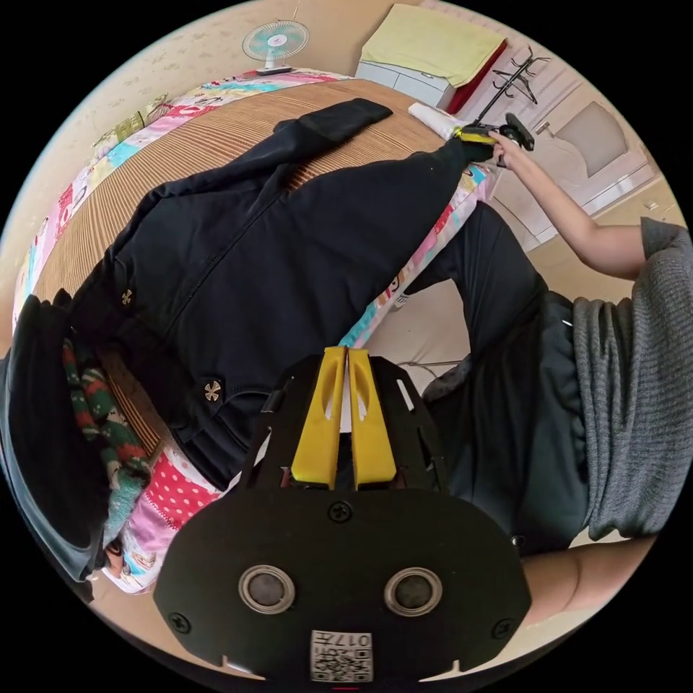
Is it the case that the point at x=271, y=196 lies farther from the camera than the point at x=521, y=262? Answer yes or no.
no
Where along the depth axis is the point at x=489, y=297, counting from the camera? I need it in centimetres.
43.1 cm
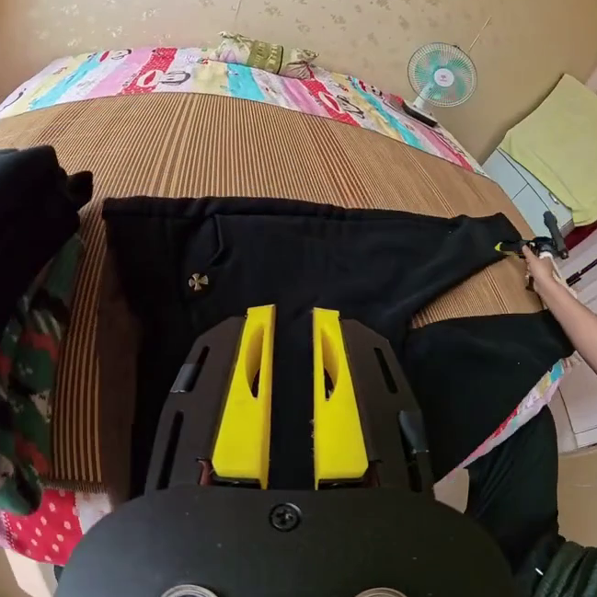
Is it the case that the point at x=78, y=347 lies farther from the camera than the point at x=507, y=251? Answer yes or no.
no
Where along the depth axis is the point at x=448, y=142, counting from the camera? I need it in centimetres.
129.1 cm
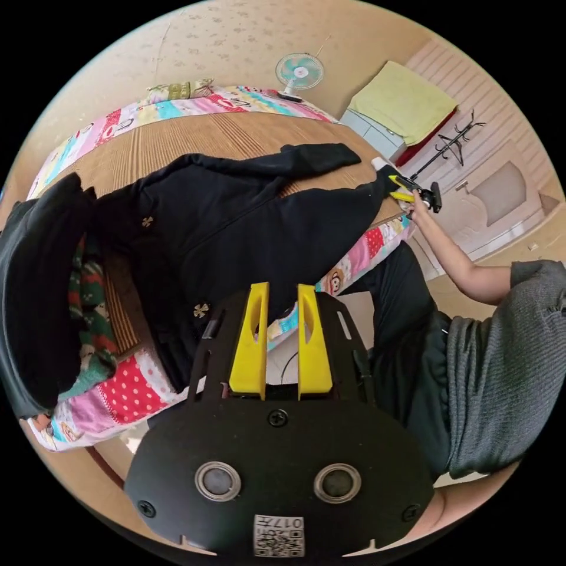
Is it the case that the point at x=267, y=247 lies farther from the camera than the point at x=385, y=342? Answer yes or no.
no
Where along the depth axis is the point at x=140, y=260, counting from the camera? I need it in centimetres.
23.6 cm
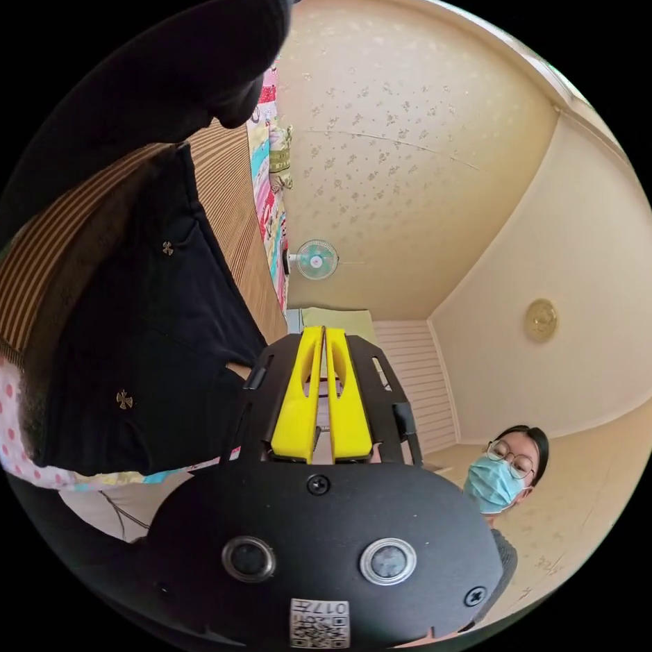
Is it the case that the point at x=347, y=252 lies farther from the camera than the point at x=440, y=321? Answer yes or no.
no
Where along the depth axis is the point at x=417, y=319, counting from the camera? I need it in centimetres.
393.2 cm
